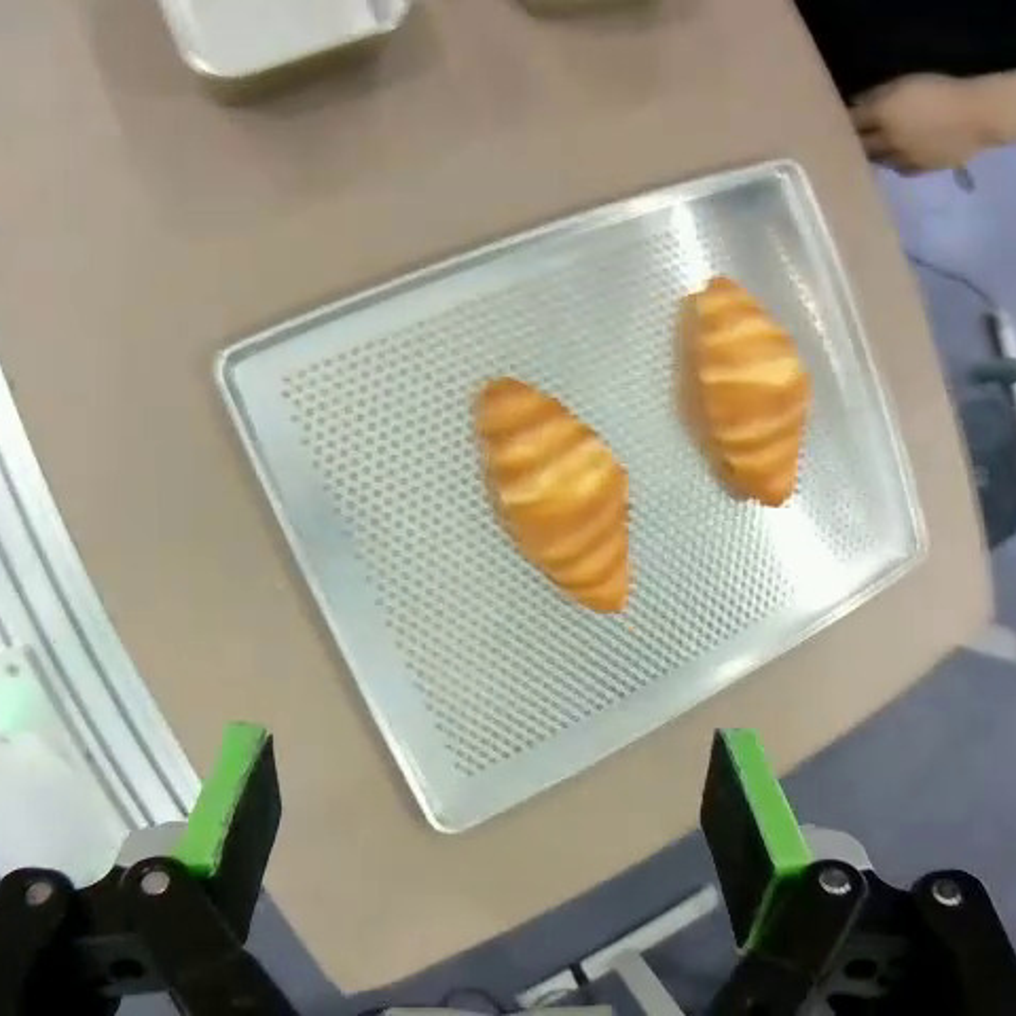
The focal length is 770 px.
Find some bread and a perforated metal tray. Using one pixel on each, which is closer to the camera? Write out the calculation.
Bread: at (557, 481), depth ≈ 40.0 cm
Perforated metal tray: at (500, 686), depth ≈ 44.8 cm
Compare the depths: 40.0 < 44.8
Closer to the camera: bread
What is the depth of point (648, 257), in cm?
44.9
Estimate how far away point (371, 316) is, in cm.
41.0
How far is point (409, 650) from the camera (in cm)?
43.2
